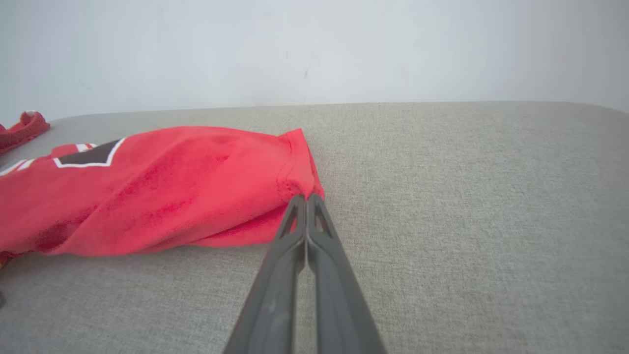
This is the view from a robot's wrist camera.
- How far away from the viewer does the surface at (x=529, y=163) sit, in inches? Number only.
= 8
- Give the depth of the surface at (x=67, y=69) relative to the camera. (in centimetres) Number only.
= 56
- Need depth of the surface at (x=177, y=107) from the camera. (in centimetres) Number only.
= 57
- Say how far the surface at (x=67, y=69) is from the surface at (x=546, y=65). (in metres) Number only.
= 1.03
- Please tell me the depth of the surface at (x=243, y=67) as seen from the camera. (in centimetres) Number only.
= 48
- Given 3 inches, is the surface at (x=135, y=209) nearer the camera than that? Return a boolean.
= False
